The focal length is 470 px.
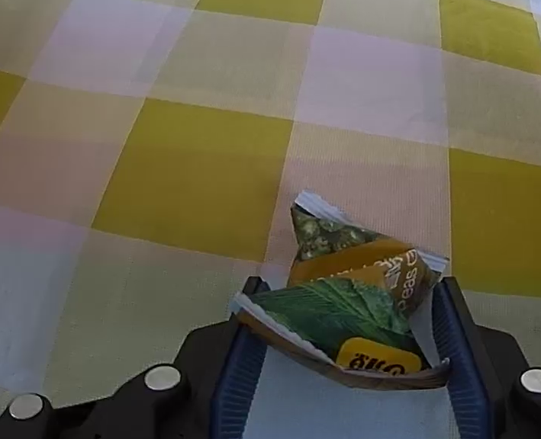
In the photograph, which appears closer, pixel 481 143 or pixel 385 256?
pixel 385 256

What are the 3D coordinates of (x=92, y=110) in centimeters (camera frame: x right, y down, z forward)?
(-6.8, -3.9, 16.5)

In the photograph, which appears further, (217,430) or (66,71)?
(66,71)

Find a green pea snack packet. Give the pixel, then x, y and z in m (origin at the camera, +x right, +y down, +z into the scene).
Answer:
(351, 278), at (0.018, 0.013, 0.102)

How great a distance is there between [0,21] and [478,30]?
0.222 m

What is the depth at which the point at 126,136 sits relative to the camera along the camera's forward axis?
16.0 cm

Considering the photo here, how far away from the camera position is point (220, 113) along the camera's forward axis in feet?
0.543

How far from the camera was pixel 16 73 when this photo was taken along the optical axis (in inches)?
6.62

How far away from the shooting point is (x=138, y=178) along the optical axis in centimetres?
15.2

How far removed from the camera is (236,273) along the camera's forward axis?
137 millimetres

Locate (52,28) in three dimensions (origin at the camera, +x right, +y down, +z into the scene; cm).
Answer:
(-9.9, -7.9, 17.8)

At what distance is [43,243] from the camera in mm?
139

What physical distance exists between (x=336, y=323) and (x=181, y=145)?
0.089m

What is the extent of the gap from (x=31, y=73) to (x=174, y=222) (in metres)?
0.094

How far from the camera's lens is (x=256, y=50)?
18.2cm

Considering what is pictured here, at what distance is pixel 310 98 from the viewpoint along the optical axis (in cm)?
17.0

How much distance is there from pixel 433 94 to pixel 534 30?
8.9cm

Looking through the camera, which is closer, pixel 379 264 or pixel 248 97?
pixel 379 264
